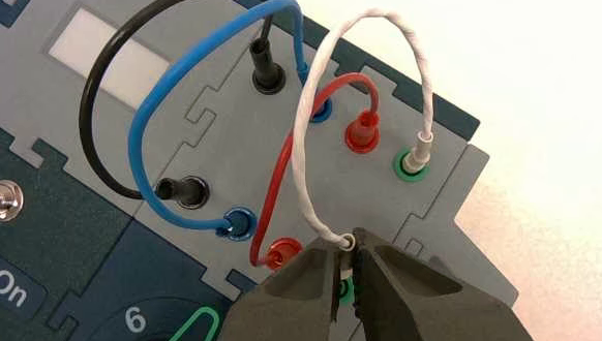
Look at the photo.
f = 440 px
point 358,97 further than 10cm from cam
yes
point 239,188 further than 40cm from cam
no
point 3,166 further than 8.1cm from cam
yes
